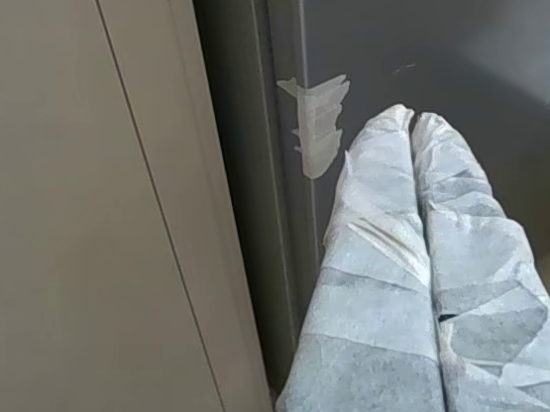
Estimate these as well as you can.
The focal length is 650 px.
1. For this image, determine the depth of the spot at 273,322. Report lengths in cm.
78.6
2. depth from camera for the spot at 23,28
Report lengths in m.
0.401
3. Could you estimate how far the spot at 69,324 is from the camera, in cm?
58.7
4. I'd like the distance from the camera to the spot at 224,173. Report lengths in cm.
59.3
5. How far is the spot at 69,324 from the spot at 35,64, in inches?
10.0
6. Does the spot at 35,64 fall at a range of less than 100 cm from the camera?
yes
